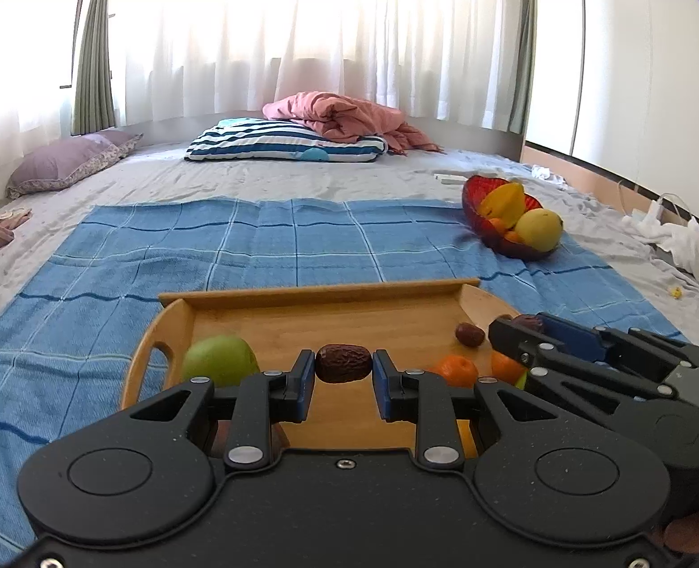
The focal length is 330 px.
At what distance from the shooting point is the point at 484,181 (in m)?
0.629

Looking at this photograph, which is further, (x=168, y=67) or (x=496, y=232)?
(x=168, y=67)

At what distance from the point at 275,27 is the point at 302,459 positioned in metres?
1.741

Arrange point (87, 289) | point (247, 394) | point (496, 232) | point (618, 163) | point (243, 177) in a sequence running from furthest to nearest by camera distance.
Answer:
1. point (618, 163)
2. point (243, 177)
3. point (496, 232)
4. point (87, 289)
5. point (247, 394)

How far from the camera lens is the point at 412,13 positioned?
1.271 metres

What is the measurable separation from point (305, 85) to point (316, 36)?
0.883 feet

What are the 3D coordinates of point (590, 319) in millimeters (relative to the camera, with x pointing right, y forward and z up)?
(345, 385, -53)

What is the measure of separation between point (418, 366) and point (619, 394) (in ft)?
0.702

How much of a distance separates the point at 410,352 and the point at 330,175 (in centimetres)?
71.6

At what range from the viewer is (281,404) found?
9.8 centimetres

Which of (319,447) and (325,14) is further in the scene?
(325,14)

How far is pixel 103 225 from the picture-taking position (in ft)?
1.544

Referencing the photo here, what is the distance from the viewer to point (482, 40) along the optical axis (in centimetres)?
137.5

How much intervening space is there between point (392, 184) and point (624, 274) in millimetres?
632

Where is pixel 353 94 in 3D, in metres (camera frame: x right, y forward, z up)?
(0.022, 1.489, 0.954)

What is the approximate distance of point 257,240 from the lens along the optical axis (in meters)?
0.489

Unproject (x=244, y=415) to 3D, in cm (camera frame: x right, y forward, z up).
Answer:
(-2.6, 7.6, -3.3)

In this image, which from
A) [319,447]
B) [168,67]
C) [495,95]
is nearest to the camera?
[319,447]

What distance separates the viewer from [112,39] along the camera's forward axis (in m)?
0.976

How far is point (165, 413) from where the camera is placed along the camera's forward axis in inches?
3.02

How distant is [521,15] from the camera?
1285 mm

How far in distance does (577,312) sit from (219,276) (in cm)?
48.9

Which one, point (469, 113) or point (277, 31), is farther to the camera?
point (469, 113)
